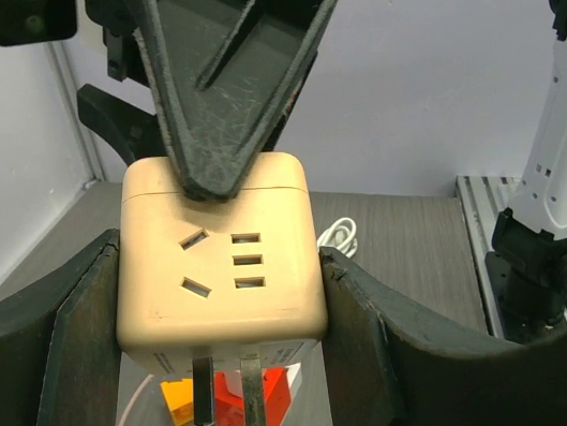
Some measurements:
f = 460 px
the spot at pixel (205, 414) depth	5.0 in.
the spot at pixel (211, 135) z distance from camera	5.0 in.
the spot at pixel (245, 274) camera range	4.8 in.
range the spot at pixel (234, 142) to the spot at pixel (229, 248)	1.2 in.
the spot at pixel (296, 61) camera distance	5.6 in.
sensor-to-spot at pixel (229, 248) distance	5.0 in.
